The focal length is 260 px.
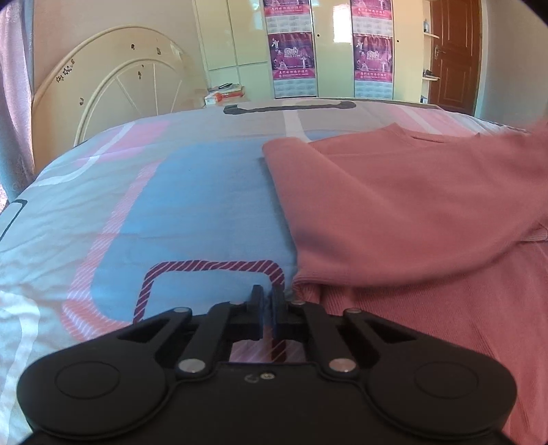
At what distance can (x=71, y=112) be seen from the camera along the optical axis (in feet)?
1.913

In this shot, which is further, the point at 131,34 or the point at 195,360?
the point at 131,34

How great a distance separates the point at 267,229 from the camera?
19.6 cm

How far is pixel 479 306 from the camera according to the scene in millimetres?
123

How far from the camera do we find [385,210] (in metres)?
0.177

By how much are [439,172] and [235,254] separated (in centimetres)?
22.4

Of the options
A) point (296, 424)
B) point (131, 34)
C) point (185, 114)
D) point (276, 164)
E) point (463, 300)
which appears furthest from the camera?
point (131, 34)

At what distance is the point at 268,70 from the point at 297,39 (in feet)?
1.330

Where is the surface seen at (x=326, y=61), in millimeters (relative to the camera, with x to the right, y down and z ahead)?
(504, -1524, 1863)

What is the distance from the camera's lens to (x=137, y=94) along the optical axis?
37.34 inches

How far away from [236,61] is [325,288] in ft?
7.810

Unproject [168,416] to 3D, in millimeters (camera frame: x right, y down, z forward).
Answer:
(-23, 42, 42)

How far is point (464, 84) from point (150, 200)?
3613 millimetres

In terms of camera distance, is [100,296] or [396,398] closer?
[396,398]

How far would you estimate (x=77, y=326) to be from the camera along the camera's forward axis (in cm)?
14.1

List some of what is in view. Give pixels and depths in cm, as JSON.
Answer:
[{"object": "pink knit sweater", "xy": [404, 212], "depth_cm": 17.8}, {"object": "patterned sheet", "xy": [171, 205], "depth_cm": 23.2}, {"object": "cream headboard", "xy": [113, 89], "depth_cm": 77.1}, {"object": "brown door", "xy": [452, 55], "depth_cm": 185.6}]

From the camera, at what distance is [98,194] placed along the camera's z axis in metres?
0.267

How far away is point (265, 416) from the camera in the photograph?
0.044 metres
